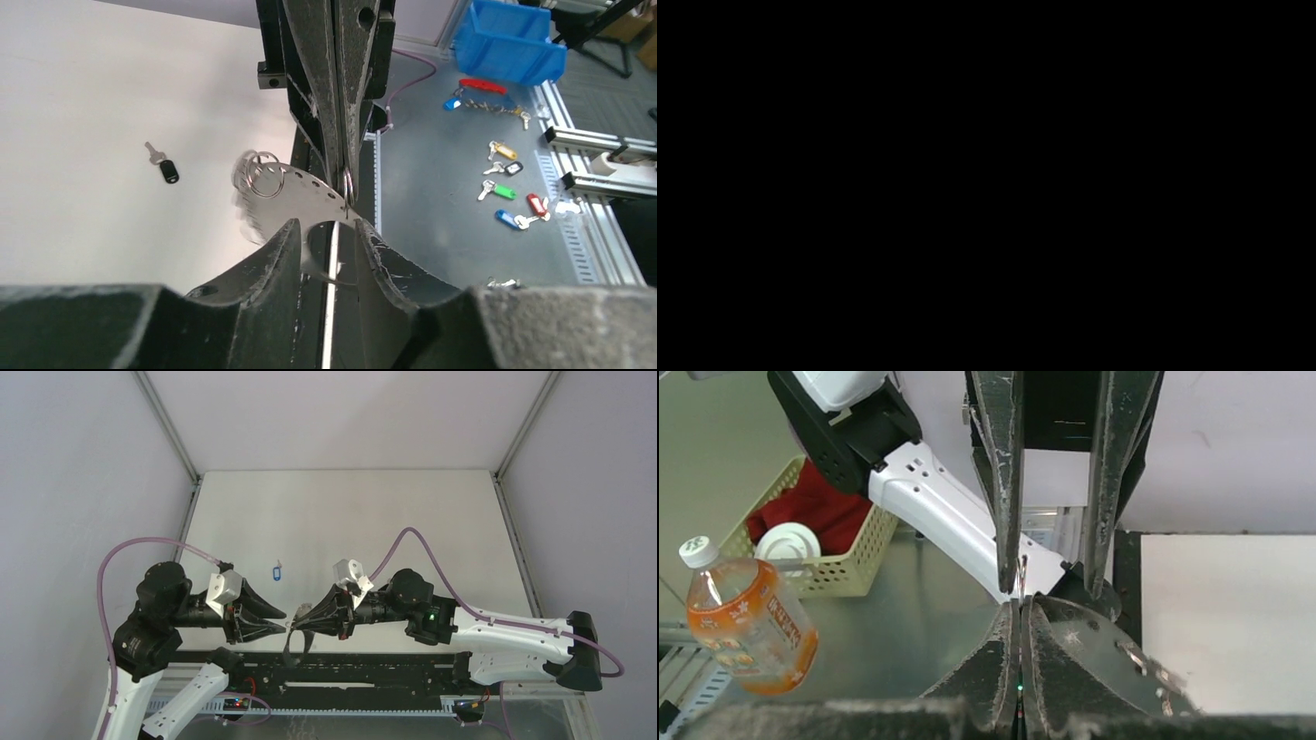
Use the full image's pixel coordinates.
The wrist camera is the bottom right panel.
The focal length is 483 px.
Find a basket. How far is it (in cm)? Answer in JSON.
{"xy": [822, 541], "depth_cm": 71.6}
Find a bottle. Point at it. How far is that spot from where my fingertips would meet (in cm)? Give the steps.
Where the fingertips would meet: pixel (1020, 611), depth ~ 14.9 cm
Bottle: pixel (750, 624), depth ~ 48.5 cm
Forward = object depth - fingertip depth = 48.5 - 14.9 = 33.6 cm
Right of the fingertips ~ -27.8 cm
Down from the fingertips ~ 5.2 cm
Distance = sqrt(forward**2 + right**2 + down**2) = sqrt(33.6**2 + (-27.8)**2 + 5.2**2) = 43.9 cm
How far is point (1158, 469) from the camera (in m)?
0.69
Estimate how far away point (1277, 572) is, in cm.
60.9
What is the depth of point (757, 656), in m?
0.51
